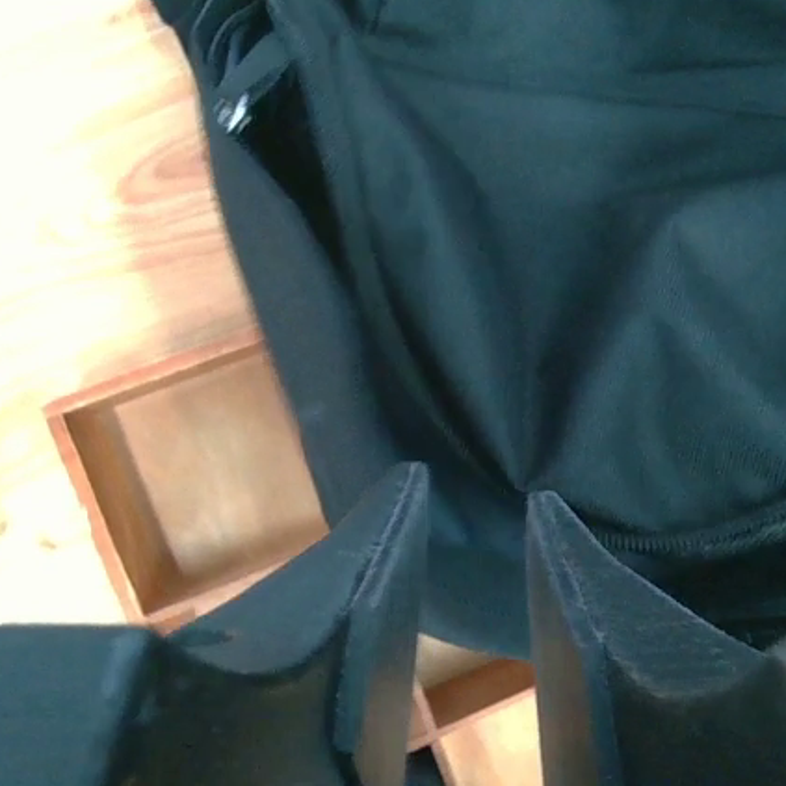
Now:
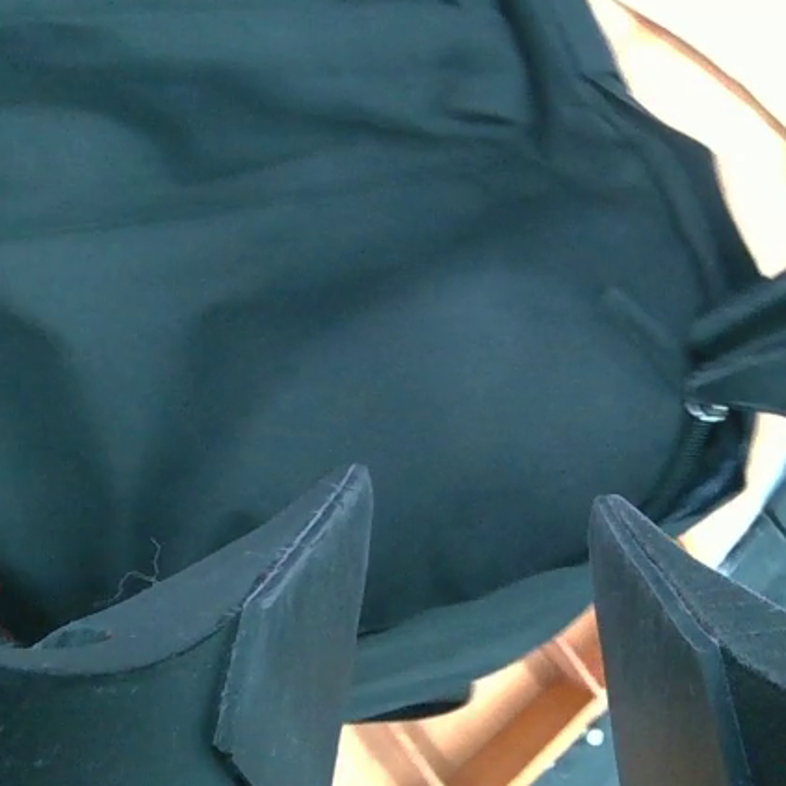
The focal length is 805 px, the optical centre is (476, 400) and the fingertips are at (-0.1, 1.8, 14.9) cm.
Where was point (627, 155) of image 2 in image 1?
out of view
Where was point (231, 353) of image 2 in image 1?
[624, 232]
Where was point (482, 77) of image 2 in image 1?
out of view
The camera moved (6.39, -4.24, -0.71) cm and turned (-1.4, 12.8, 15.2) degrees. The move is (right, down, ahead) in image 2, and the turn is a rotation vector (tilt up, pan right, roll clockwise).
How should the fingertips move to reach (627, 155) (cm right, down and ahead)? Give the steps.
Same point in image 1: out of view, so can't triangulate
Estimated depth ≈ 31.4 cm
Right of the camera = (x − centre x) × depth ÷ focal length = (627 − 476) × 31.4 ÷ 805 = 5.9 cm
Down from the camera = (y − centre y) × depth ÷ focal length = (155 − 400) × 31.4 ÷ 805 = -9.6 cm
Offset = (right, down, depth) − fingertips = (5.9, -9.6, 31.4) − (-0.1, 1.8, 14.9) = (6.0, -11.4, 16.5) cm
Is that point where the fingertips would close? no
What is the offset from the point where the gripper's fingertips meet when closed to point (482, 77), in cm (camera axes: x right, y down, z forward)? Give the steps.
Same point in image 1: out of view, so can't triangulate
Estimated depth ≈ 31.1 cm
Right of the camera = (x − centre x) × depth ÷ focal length = (482 − 476) × 31.1 ÷ 805 = 0.2 cm
Down from the camera = (y − centre y) × depth ÷ focal length = (77 − 400) × 31.1 ÷ 805 = -12.5 cm
Offset = (right, down, depth) − fingertips = (0.2, -12.5, 31.1) − (-0.1, 1.8, 14.9) = (0.3, -14.3, 16.2) cm
Is that point where the fingertips would close? no
